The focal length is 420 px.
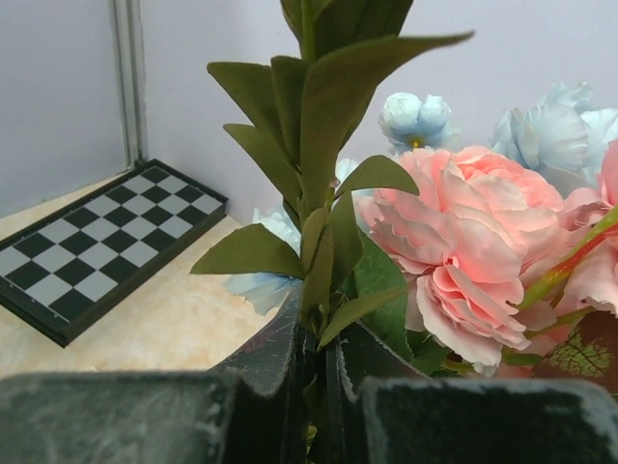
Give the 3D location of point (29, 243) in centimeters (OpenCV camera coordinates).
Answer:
(-36.2, 1.4, 55.6)

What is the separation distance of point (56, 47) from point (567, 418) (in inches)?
29.28

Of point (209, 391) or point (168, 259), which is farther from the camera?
point (168, 259)

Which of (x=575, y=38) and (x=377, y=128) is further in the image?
(x=377, y=128)

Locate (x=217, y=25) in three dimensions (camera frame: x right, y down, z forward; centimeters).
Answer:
(-12.0, -27.2, 55.6)

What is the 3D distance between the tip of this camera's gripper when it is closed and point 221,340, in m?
0.438

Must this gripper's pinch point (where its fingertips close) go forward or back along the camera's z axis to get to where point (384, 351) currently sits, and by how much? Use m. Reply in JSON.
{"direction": "back", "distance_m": 0.063}

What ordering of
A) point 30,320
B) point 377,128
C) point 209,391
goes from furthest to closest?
point 30,320, point 377,128, point 209,391

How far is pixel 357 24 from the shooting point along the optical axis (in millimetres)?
89

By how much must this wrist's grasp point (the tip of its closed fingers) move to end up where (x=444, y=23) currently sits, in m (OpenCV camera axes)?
(0.124, -0.218, 0.238)

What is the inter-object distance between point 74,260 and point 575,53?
0.596 m

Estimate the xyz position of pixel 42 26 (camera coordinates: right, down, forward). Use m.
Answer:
(-0.360, -0.278, 0.581)

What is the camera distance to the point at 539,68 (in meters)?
0.351

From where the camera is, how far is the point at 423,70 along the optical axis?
41.0 cm

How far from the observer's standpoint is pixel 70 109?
67.5 centimetres

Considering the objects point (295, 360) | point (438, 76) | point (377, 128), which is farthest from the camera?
point (377, 128)

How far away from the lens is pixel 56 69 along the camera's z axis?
0.624m

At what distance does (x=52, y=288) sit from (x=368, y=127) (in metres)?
0.423

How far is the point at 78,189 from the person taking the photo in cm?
69.9

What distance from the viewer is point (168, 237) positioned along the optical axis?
0.614 meters

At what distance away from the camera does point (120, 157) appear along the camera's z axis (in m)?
0.802

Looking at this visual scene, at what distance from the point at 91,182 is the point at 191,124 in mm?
236

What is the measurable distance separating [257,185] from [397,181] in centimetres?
54.9

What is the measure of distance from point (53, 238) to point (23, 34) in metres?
0.272

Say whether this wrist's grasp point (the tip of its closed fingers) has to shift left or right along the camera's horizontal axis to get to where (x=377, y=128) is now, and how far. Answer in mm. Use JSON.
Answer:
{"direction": "right", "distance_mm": 73}

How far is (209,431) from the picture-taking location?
1.23 inches
